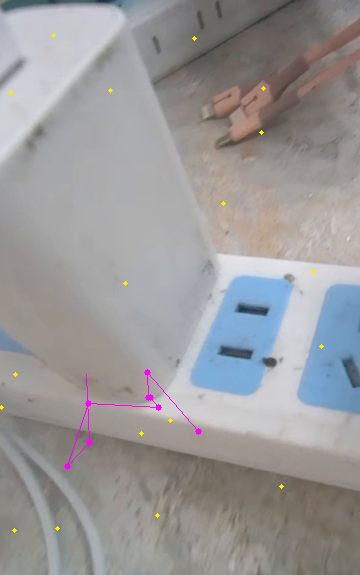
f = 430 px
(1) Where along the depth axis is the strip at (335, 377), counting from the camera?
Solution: The distance between the lens and the strip at (335, 377) is 8.8 centimetres.
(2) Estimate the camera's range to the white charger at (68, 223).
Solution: The white charger at (68, 223) sits 7.2 centimetres from the camera.
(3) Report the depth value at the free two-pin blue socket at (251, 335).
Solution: In this image, the depth of the free two-pin blue socket at (251, 335) is roughly 10.1 centimetres.
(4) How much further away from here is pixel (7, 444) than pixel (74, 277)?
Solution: The extra depth of pixel (7, 444) over pixel (74, 277) is 6.4 centimetres.
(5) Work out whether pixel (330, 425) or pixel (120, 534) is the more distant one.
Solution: Comparing pixel (120, 534) and pixel (330, 425), the more distant object is pixel (120, 534).
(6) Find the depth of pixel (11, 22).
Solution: By my estimate, pixel (11, 22) is 8.5 centimetres from the camera.
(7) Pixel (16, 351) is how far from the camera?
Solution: Seen from the camera, pixel (16, 351) lies at a depth of 12.1 centimetres.
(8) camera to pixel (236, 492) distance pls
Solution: In this image, the depth of pixel (236, 492) is roughly 10.7 centimetres.
